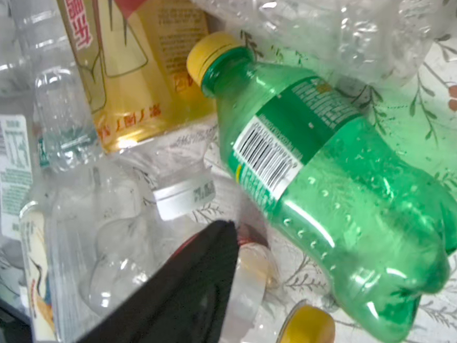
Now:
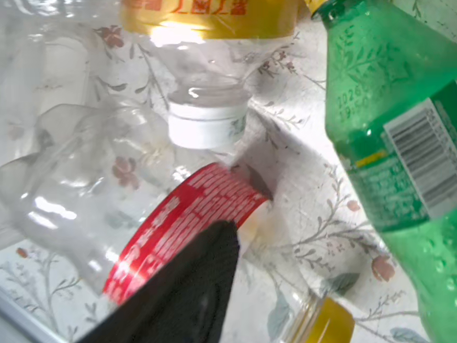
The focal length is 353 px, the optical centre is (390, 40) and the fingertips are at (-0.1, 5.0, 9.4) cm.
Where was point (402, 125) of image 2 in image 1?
[242, 141]
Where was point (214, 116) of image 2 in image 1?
[179, 189]
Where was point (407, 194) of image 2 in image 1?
[260, 188]
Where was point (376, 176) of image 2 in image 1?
[245, 184]
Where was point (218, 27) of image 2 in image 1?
[146, 128]
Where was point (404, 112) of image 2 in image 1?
[241, 131]
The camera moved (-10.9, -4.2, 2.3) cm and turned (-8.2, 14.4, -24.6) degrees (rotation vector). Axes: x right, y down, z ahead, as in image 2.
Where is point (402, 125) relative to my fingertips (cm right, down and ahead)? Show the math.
In image 1: (242, 141)
Lens distortion: small
Without the rotation = (242, 141) rotated by (8.2, -14.4, 24.6) degrees = (105, 1)
Parallax in x = 105 - 402 = -297 px
Pixels from centre = 105 - 390 = -285 px
Depth = (focal length × move right - pixels from centre × move ahead) / parallax = (353 × (-10.9) - (-285) × 2.3) / (-297) = (-3847.7 - (-655.5)) / (-297) = -3192.2 / (-297) = 10.7 cm
Right of the camera ≈ 0.4 cm
Down from the camera ≈ 2.4 cm
Offset = (right, down, depth) - fingertips = (0.4, 2.4, 10.7) - (-0.1, 5.0, 9.4) = (0.5, -2.6, 1.3) cm
Between the fingers? no
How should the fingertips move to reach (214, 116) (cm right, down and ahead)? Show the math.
In image 1: (179, 189)
Lens distortion: small
Without the rotation = (179, 189) rotated by (8.2, -14.4, 24.6) degrees = (2, 21)
Parallax in x = 2 - 214 = -212 px
Pixels from centre = 2 - 390 = -388 px
Depth = (focal length × move right - pixels from centre × move ahead) / parallax = (353 × (-10.9) - (-388) × 2.3) / (-212) = (-3847.7 - (-892.4)) / (-212) = -2955.3 / (-212) = 13.9 cm
Right of the camera ≈ -7.0 cm
Down from the camera ≈ 2.8 cm
Offset = (right, down, depth) - fingertips = (-7.0, 2.8, 13.9) - (-0.1, 5.0, 9.4) = (-6.9, -2.2, 4.5) cm
Between the fingers? no
